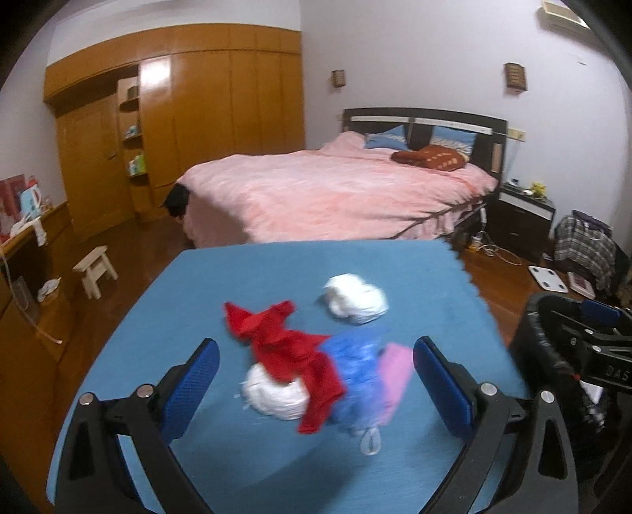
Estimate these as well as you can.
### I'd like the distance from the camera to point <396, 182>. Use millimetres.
911 mm

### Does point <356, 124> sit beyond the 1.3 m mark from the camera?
yes

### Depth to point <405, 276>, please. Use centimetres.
38.6 cm

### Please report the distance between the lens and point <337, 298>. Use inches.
11.9 in

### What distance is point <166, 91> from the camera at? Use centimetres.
178.5 cm

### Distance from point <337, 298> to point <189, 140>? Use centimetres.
295.1 cm

